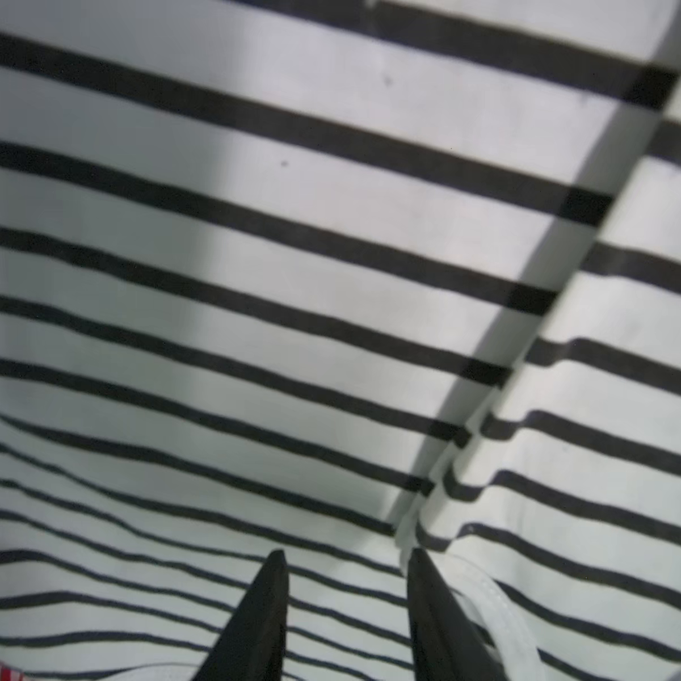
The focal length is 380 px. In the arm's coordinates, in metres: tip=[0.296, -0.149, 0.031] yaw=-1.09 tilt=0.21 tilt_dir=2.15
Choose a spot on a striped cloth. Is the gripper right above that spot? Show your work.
Striped cloth: pixel (200, 244)
Spot straight below the gripper: (359, 489)
Gap right in the picture ≈ -0.038 m
Gap up in the picture ≈ 0.067 m
Picture right, in the arm's axes = (cos(yaw), sin(yaw)) = (cos(-1.09), sin(-1.09)) = (0.462, -0.887)
Picture up, in the arm's axes = (-sin(yaw), cos(yaw)) = (0.887, 0.462)
Move = gap right × picture right + gap up × picture up = -0.038 × (0.462, -0.887) + 0.067 × (0.887, 0.462) = (0.042, 0.065) m
New position = tip + move = (0.296, -0.149) + (0.042, 0.065) = (0.338, -0.084) m
Length of the move = √(0.042² + 0.065²) = 0.077 m
Lined up (within 0.02 m)? 0.077 ≥ 0.02, so no
